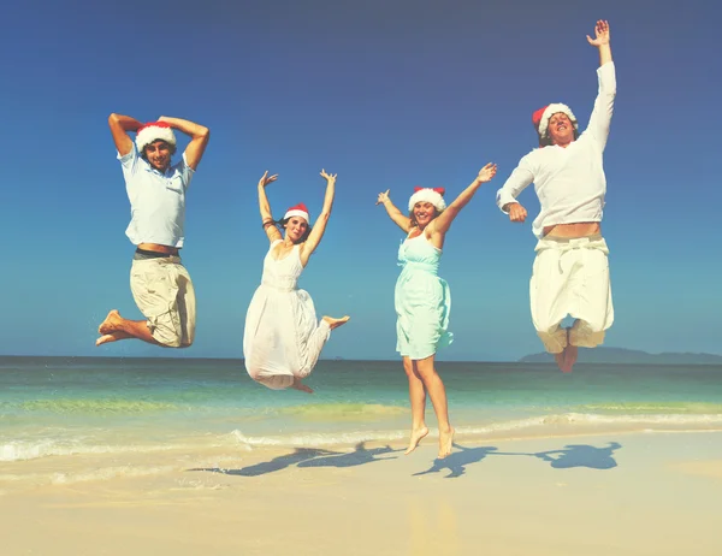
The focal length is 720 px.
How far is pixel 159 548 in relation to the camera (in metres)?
5.50

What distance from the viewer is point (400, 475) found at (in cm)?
846

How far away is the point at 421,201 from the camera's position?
7816mm

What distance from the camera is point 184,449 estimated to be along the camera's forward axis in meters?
11.2

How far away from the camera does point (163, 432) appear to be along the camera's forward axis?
44.8ft

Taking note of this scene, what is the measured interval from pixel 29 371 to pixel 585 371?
4229 centimetres

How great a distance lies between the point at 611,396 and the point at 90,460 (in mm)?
24838

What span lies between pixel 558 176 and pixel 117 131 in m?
4.10

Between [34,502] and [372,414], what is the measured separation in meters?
11.6

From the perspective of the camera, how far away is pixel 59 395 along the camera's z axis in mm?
23078

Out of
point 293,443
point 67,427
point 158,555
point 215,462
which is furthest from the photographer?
point 67,427

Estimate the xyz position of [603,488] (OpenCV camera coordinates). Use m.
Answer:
(2.55, 2.20, 7.59)

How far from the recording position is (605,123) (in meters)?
6.80

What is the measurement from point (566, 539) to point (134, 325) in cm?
411

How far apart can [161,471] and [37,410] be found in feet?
34.4

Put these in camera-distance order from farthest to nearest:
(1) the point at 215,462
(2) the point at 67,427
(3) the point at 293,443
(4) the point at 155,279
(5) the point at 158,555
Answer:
1. (2) the point at 67,427
2. (3) the point at 293,443
3. (1) the point at 215,462
4. (4) the point at 155,279
5. (5) the point at 158,555

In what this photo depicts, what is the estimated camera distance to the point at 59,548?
552cm

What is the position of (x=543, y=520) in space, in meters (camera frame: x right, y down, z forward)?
(1.57, 2.09, 6.23)

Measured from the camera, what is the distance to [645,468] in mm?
8867

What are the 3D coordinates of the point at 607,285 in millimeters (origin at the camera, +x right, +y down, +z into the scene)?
(2275, 72, 6688)

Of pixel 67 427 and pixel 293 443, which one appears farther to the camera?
pixel 67 427

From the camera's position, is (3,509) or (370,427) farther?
(370,427)

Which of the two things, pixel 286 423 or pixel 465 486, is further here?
pixel 286 423
